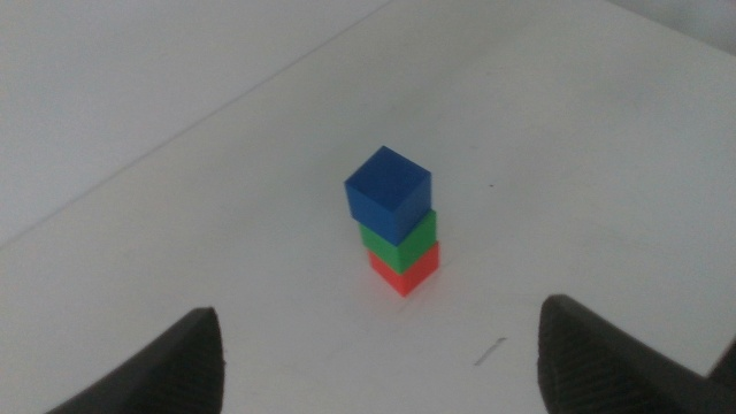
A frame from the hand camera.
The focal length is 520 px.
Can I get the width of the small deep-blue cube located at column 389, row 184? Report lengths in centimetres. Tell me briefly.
roughly 6.8 cm
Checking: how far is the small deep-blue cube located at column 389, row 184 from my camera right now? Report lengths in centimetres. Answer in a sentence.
The camera is 41.9 cm from the small deep-blue cube located at column 389, row 184.
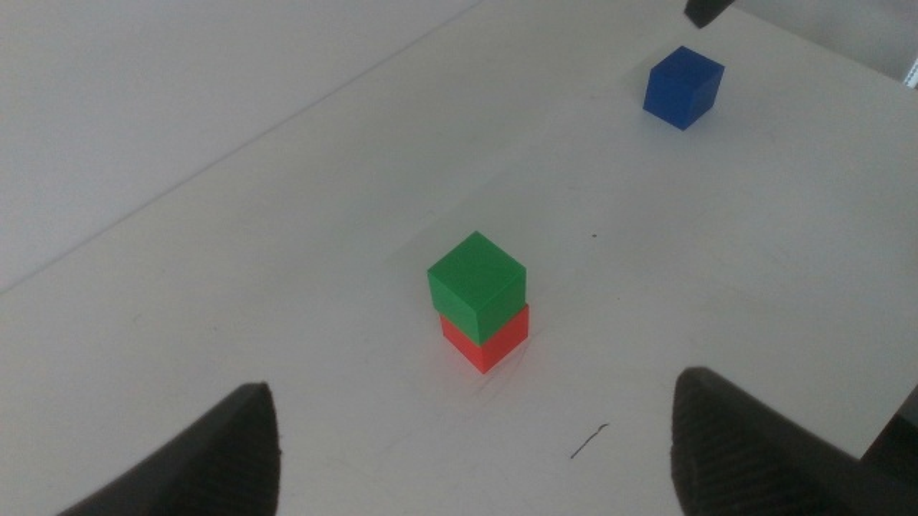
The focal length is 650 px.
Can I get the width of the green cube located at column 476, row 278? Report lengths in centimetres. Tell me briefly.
roughly 6.7 cm
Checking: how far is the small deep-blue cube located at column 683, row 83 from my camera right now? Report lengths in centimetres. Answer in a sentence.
The camera is 63.4 cm from the small deep-blue cube located at column 683, row 83.
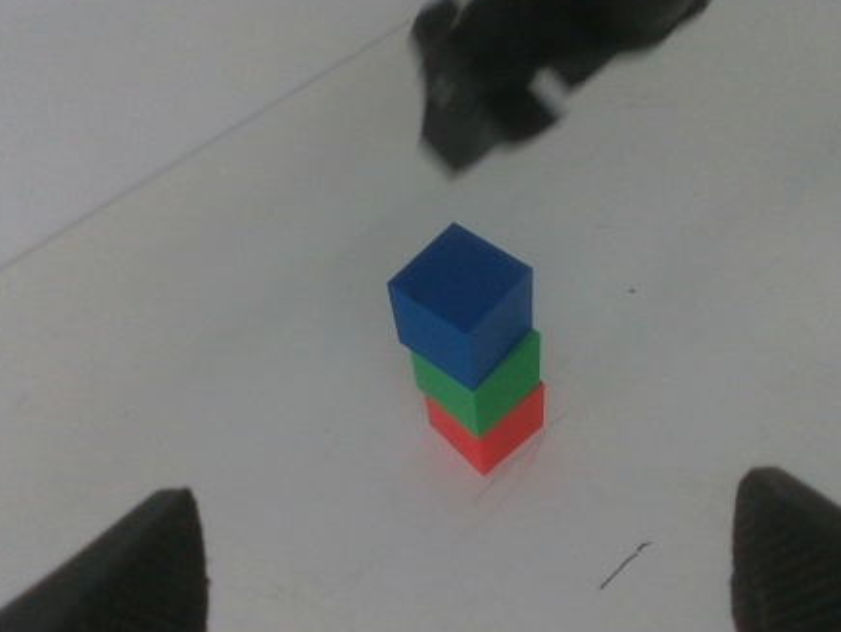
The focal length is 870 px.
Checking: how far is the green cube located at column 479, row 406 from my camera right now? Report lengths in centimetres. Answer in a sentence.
The camera is 45.6 cm from the green cube located at column 479, row 406.
